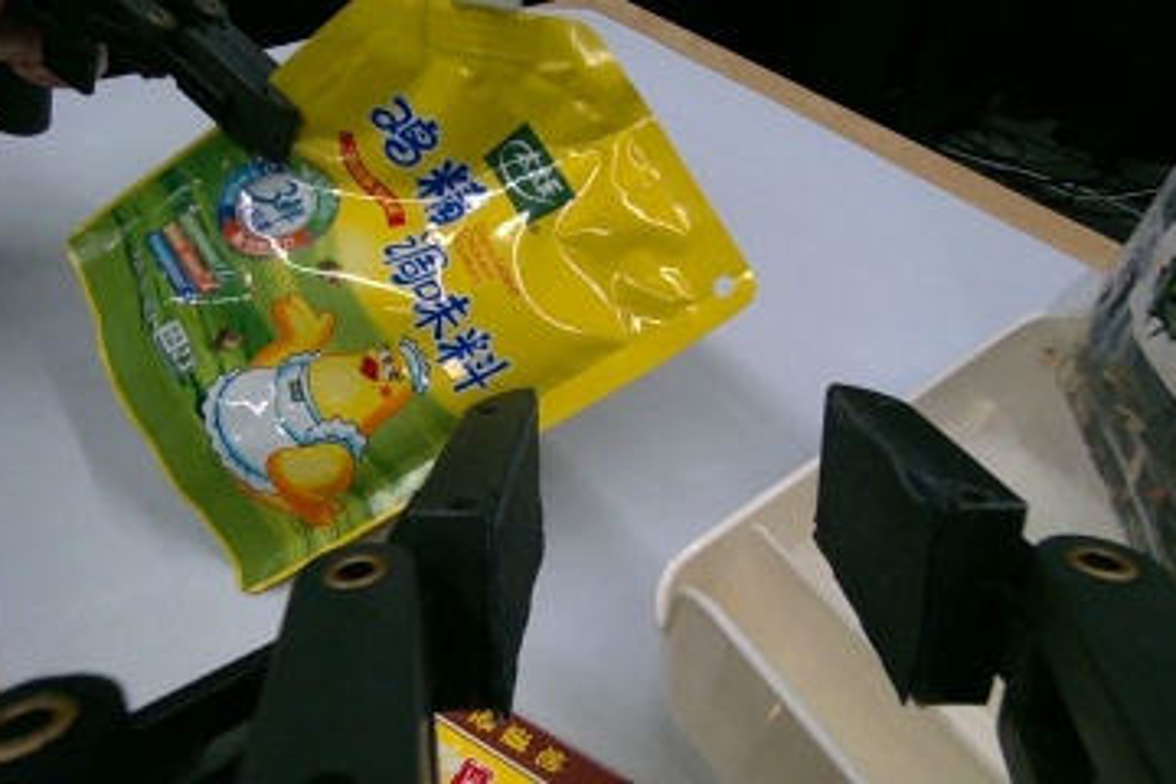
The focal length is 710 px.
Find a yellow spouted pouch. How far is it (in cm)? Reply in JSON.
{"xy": [478, 249], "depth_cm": 23.2}
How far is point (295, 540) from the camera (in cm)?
24.2
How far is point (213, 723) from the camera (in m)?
0.06
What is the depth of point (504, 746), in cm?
19.0
